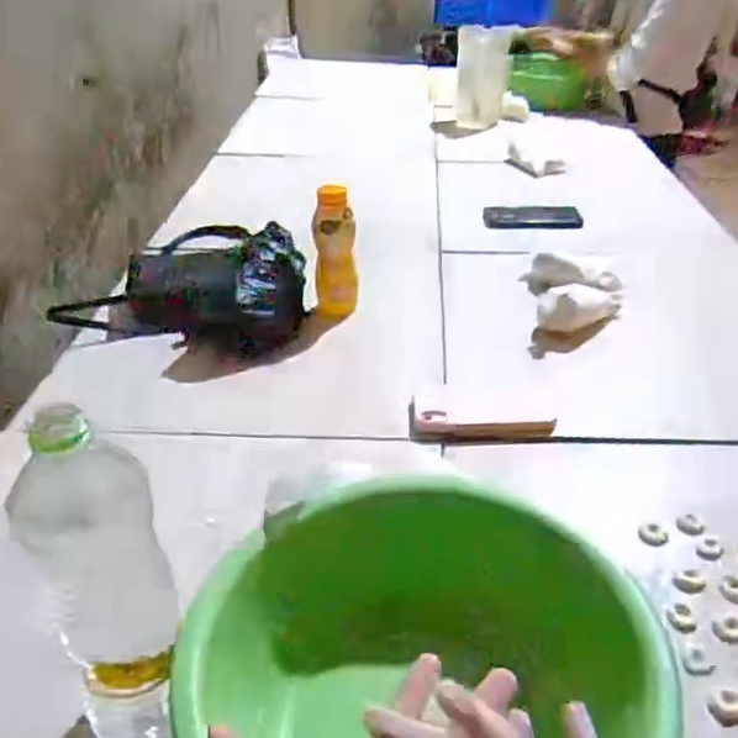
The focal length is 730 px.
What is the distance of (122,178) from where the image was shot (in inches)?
74.55

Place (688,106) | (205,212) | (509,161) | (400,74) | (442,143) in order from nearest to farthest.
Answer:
(205,212)
(509,161)
(442,143)
(688,106)
(400,74)

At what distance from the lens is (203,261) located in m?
0.947

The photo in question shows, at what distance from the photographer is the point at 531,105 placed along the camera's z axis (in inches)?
72.67

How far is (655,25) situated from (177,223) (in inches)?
51.32

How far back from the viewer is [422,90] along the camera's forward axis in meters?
2.069

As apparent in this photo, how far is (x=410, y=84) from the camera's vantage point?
2.115 meters

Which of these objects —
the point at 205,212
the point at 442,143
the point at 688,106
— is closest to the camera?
the point at 205,212

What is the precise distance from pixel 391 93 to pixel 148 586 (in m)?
1.829

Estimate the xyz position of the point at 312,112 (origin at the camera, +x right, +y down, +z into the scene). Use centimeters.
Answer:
(-14.1, -64.4, 183.1)

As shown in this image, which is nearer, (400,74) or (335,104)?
(335,104)

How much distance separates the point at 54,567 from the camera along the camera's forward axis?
1.436ft

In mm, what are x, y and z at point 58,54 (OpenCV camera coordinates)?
(-683, -691, 1603)

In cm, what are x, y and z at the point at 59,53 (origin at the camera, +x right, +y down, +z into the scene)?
(-68.1, -69.4, 160.3)

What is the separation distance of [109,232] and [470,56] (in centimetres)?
100.8

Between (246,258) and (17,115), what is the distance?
3.083 feet

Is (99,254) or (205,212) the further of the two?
(99,254)

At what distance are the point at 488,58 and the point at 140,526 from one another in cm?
161.7

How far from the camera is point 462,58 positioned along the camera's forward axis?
177.5 centimetres

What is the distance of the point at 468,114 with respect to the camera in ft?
5.970

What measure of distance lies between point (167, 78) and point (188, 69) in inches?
18.22

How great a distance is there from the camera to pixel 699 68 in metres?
1.849

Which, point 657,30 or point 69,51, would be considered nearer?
point 69,51
